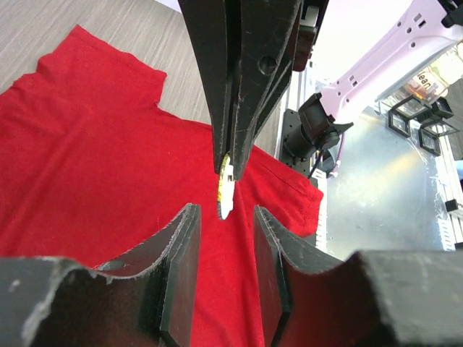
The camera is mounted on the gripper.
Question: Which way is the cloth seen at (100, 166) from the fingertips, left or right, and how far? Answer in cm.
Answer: 19.7 cm to the left

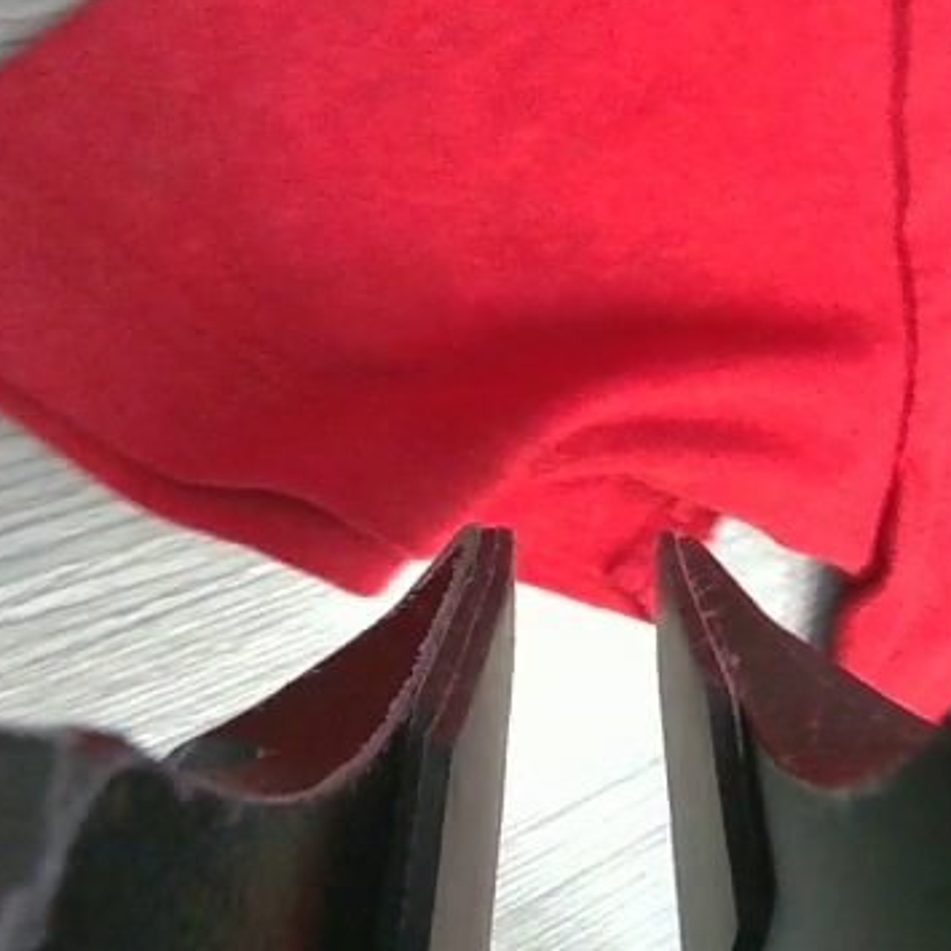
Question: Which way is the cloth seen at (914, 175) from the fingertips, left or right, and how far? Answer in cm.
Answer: 6.8 cm to the right

